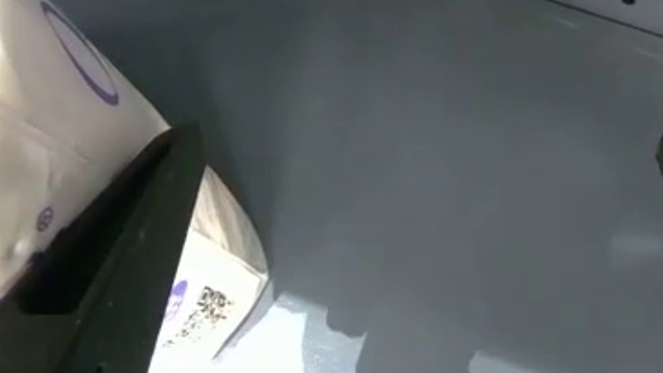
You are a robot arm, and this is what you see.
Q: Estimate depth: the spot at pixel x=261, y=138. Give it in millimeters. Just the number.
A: 241
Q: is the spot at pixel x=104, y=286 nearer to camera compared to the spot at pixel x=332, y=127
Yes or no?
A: yes
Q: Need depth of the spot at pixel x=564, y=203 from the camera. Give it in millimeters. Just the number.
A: 222
